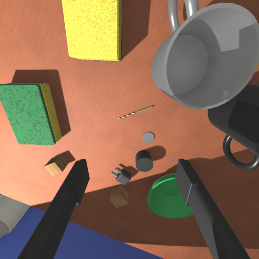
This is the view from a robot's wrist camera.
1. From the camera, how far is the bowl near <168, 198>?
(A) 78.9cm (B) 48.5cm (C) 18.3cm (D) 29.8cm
D
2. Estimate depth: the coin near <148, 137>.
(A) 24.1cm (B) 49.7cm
A
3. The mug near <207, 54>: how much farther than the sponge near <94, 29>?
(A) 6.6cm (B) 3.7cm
B
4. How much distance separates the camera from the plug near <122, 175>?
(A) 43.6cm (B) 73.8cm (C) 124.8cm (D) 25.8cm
D
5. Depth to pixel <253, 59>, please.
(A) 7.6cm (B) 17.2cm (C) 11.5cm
C
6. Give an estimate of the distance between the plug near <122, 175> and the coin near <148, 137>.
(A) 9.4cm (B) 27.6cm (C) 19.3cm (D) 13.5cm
A
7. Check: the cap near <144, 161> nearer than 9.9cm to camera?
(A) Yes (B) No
B
